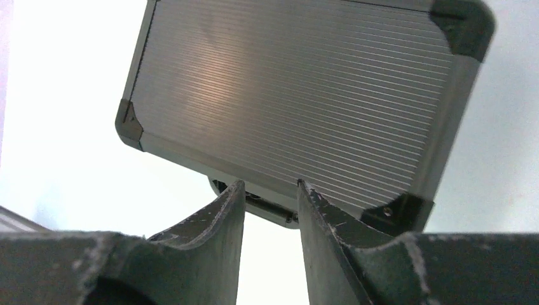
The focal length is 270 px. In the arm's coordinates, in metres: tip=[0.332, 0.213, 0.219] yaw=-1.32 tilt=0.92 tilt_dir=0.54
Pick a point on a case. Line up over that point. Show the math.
Case: at (285, 91)
Going straight down, the gripper lands at: (311, 170)
Offset right in the picture ≈ -0.024 m
Offset up in the picture ≈ 0.072 m
Picture right, in the arm's axes = (cos(yaw), sin(yaw)) = (cos(-1.32), sin(-1.32)) = (0.248, -0.969)
Picture up, in the arm's axes = (-sin(yaw), cos(yaw)) = (0.969, 0.248)
Move = offset right × picture right + offset up × picture up = -0.024 × (0.248, -0.969) + 0.072 × (0.969, 0.248) = (0.064, 0.041) m
New position = tip + move = (0.332, 0.213) + (0.064, 0.041) = (0.396, 0.254) m
Length of the move = √(0.064² + 0.041²) = 0.076 m
Lined up already (within 0.02 m)? 0.076 ≥ 0.02, so no
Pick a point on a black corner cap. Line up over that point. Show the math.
Black corner cap: at (463, 17)
Going straight down, the gripper lands at: (311, 170)
Offset right in the picture ≈ 0.116 m
Offset up in the picture ≈ 0.118 m
Picture right, in the arm's axes = (cos(yaw), sin(yaw)) = (cos(-1.32), sin(-1.32)) = (0.248, -0.969)
Picture up, in the arm's axes = (-sin(yaw), cos(yaw)) = (0.969, 0.248)
Move = offset right × picture right + offset up × picture up = 0.116 × (0.248, -0.969) + 0.118 × (0.969, 0.248) = (0.143, -0.083) m
New position = tip + move = (0.332, 0.213) + (0.143, -0.083) = (0.475, 0.130) m
Length of the move = √(0.143² + (-0.083)²) = 0.165 m
Lined up already (within 0.02 m)? 0.165 ≥ 0.02, so no
